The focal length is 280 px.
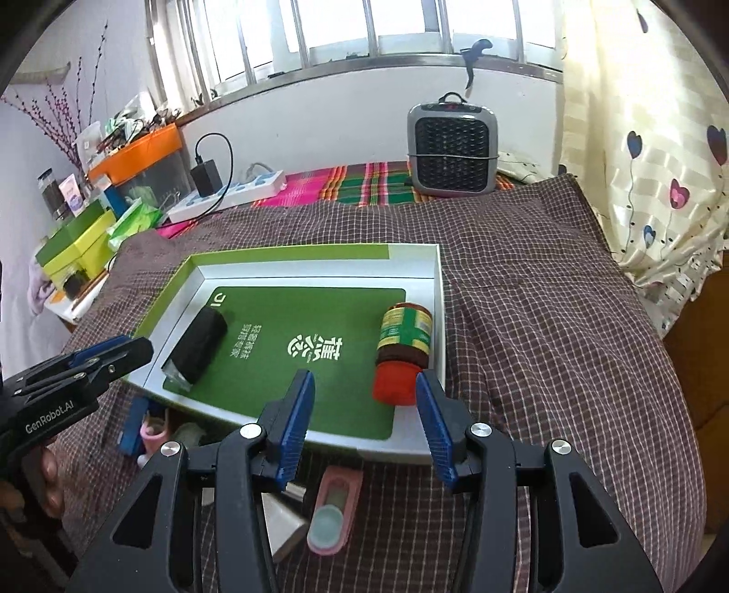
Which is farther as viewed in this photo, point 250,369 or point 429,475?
point 250,369

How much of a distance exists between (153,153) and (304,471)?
712 mm

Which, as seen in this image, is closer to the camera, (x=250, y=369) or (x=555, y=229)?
(x=250, y=369)

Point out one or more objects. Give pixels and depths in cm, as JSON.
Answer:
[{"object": "shallow green-and-white box tray", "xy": [292, 250], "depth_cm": 22.3}, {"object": "red cap", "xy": [396, 382], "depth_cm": 14.4}]

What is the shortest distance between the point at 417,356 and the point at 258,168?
1.674 ft

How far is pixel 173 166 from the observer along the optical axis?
541 millimetres

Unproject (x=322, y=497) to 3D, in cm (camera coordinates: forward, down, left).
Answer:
(11.0, 9.1, 1.9)

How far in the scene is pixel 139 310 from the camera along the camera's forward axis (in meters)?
0.261

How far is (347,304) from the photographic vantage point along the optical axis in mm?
217

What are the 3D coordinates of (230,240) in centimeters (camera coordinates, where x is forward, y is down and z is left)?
(31.5, -8.1, 16.4)

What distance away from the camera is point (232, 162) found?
556 mm

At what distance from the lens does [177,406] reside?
142mm

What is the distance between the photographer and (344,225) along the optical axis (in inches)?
11.13

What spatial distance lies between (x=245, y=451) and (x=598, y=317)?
10.14 inches

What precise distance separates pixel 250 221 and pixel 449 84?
42.2cm

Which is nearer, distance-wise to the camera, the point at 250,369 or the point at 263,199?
the point at 250,369

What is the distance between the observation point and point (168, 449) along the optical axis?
6.1cm

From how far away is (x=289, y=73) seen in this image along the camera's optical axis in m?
0.409
